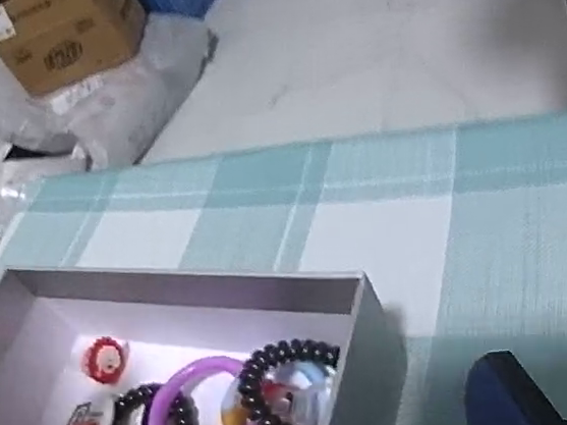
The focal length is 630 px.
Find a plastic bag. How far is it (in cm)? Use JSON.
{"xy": [110, 113], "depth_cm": 112.8}
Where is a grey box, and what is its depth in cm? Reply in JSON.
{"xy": [43, 316], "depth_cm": 30.5}
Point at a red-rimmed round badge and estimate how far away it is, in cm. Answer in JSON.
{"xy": [105, 357], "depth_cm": 28.8}
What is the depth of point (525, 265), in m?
0.237
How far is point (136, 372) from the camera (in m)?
0.294
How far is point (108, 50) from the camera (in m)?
1.179
